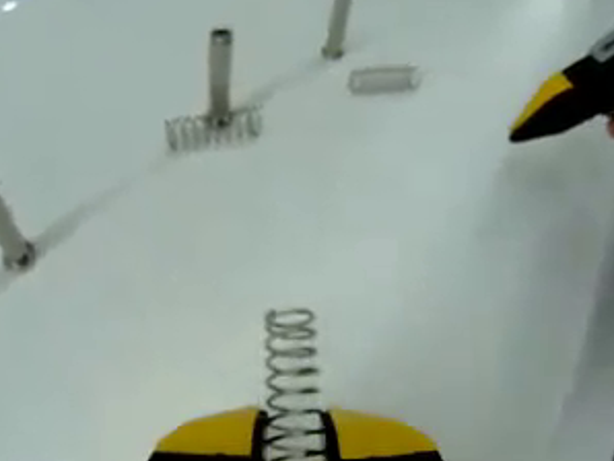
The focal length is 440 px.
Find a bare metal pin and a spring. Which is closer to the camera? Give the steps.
Bare metal pin: pixel (17, 252), depth: about 16.6 cm
Spring: pixel (200, 132), depth: about 24.2 cm
Depths: 16.6 < 24.2
Closer to the camera: bare metal pin
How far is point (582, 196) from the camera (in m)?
0.249
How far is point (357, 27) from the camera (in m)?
0.354
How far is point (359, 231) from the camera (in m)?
0.209
